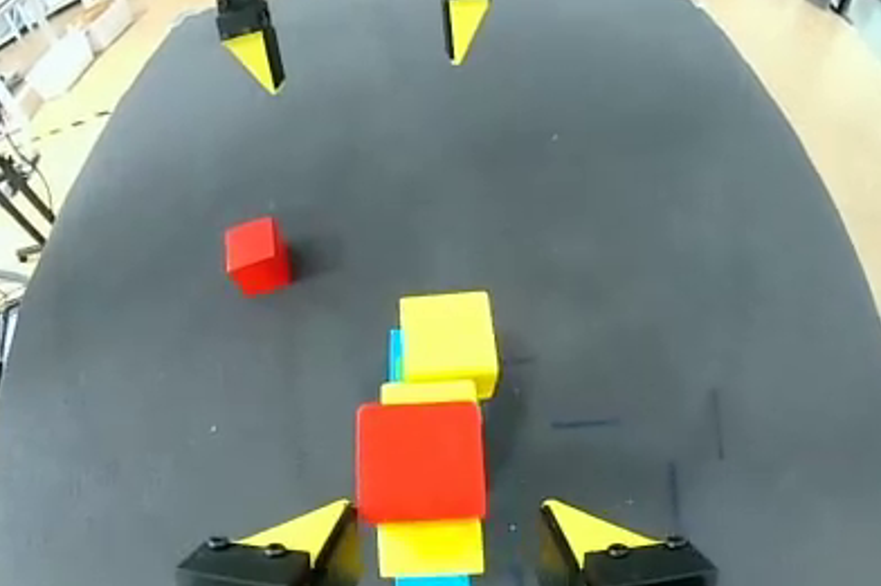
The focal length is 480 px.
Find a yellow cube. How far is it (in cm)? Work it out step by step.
Position in the image: (446, 328)
Edge pixels: (404, 348), (496, 344)
Apparent size = √((496 − 404)² + (348 − 344)²) = 92 px
True size ≈ 2.9 cm
Distance = focal length × true size ÷ apparent size = 480 × 2.9 ÷ 92 = 15.1 cm
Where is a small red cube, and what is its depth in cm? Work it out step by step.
Position in the image: (416, 452)
Edge pixels: (359, 464), (483, 460)
Apparent size = √((483 − 359)² + (464 − 460)²) = 124 px
True size ≈ 2.9 cm
Distance = focal length × true size ÷ apparent size = 480 × 2.9 ÷ 124 = 11.2 cm
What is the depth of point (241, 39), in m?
0.171
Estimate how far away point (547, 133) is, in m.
0.316
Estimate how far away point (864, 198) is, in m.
1.339
